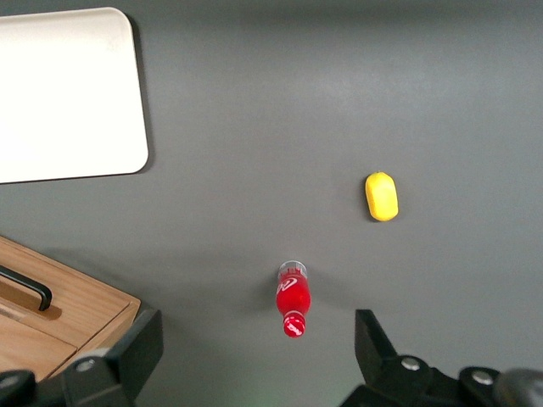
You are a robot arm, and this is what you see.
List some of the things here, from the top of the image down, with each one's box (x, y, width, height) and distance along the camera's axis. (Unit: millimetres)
1. white tray: [0, 8, 148, 175], 555 mm
2. yellow object: [366, 172, 33, 49], 532 mm
3. wooden drawer cabinet: [0, 237, 140, 143], 508 mm
4. red bottle: [276, 260, 35, 77], 461 mm

